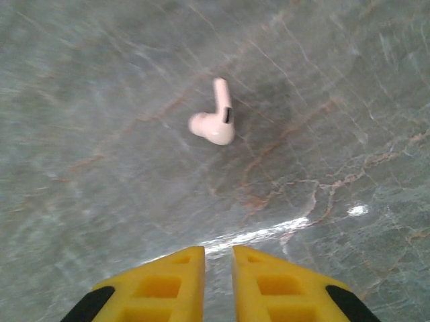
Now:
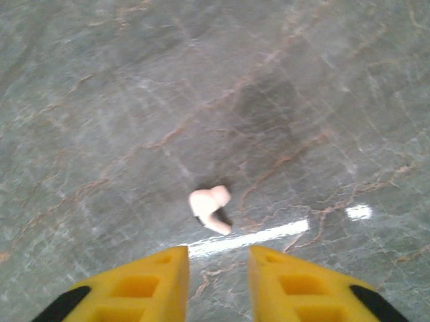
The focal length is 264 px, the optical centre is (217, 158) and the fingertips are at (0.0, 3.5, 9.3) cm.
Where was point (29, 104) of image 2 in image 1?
[19, 76]
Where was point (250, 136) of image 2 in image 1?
[255, 105]
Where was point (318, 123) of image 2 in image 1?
[327, 89]
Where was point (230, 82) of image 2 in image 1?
[232, 47]
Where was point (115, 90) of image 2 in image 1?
[111, 58]
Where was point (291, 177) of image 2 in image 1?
[298, 148]
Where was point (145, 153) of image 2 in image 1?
[142, 127]
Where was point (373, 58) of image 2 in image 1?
[386, 17]
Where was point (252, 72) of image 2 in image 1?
[256, 35]
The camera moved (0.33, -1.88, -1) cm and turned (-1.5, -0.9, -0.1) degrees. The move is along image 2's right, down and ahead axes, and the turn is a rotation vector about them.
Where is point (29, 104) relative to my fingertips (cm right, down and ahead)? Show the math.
Match in image 1: (19, 76)
Lens distortion: small
With the camera's turn undone = (19, 76) rotated by (1.5, 0.9, 0.1) degrees = (24, 69)
Disparity in y = 69 - 104 = -35 px
Pixels from centre = 69 - 158 = -89 px
Depth = (focal length * move down - pixels from centre * move ahead) / disparity = (264 * (-1.88) - (-89) * (-1)) / (-35) = (-496.32 - 89) / (-35) = -585.32 / (-35) = 16.7 cm
Right of the camera ≈ -12.1 cm
Down from the camera ≈ -3.5 cm
Offset = (right, down, depth) - fingertips = (-12.1, -3.5, 16.7) - (0.0, 3.5, 9.3) = (-12.1, -7.0, 7.4) cm
If I closed now, would that point be between the fingertips? no
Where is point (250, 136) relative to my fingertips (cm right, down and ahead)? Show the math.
Match in image 1: (255, 105)
Lens distortion: small
With the camera's turn undone = (255, 105) rotated by (1.5, 0.9, 0.1) degrees = (260, 98)
Disparity in y = 98 - 136 = -38 px
Pixels from centre = 98 - 158 = -60 px
Depth = (focal length * move down - pixels from centre * move ahead) / disparity = (264 * (-1.88) - (-60) * (-1)) / (-38) = (-496.32 - 60) / (-38) = -556.32 / (-38) = 14.6 cm
Right of the camera = (x - centre x) * depth / focal length = (250 - 217) * 14.6 / 264 = 1.8 cm
Down from the camera = (y - centre y) * depth / focal length = (136 - 158) * 14.6 / 264 = -1.2 cm
Offset = (right, down, depth) - fingertips = (1.8, -1.2, 14.6) - (0.0, 3.5, 9.3) = (1.8, -4.7, 5.3) cm
If I closed now, would that point be between the fingertips? no
